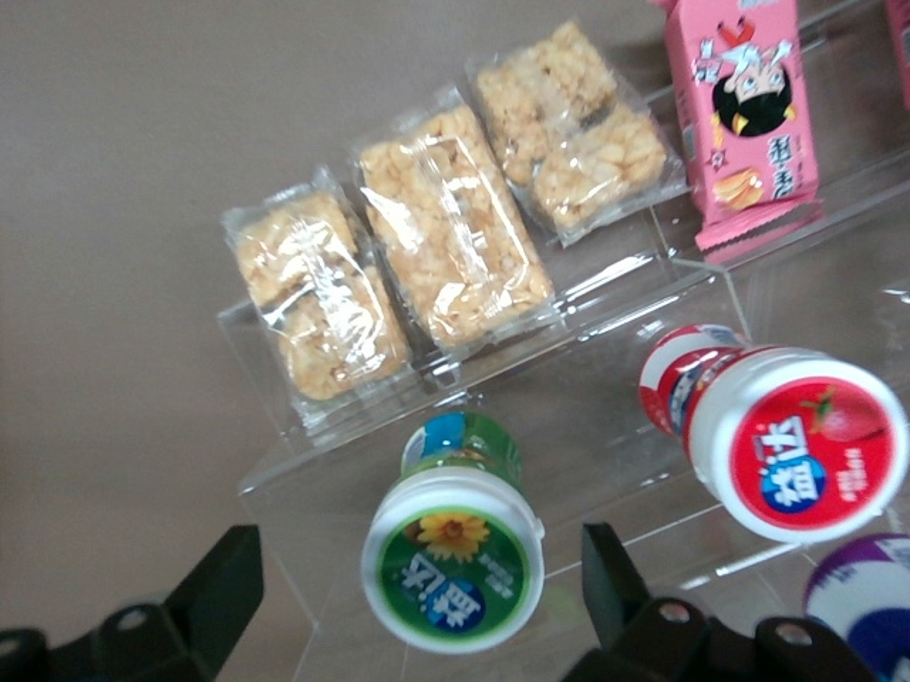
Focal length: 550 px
Once the picture is given a quarter turn to the left, is the lid positioned higher or lower than the red-lidded bottle located at (796, 455)?
lower
If this photo were mirrored horizontally, would the red-lidded bottle located at (796, 455) appear to the left or right of the lid?
left
Suppose the gripper picks items starting from the bottom of the frame and working up. Which of the lid or the red-lidded bottle located at (796, 455) does it pick second?
the red-lidded bottle
If objects were handed over in order from the top of the image to the bottom, which of the lid or the red-lidded bottle located at (796, 455) would be handed over first?
the red-lidded bottle
